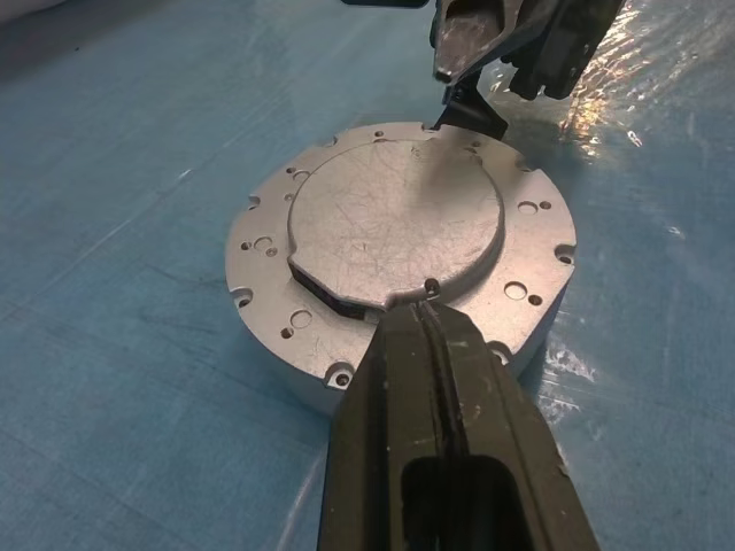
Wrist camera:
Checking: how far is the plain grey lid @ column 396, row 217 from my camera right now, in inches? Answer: Around 5.0 inches.
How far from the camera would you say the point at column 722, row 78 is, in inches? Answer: Estimated at 8.8 inches.
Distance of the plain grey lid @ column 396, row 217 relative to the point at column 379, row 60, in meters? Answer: They're about 0.203 meters apart.
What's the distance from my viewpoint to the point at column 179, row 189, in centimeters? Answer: Around 21.6 centimeters.
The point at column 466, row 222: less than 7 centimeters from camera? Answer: No.
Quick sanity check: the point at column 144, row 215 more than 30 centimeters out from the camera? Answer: No.
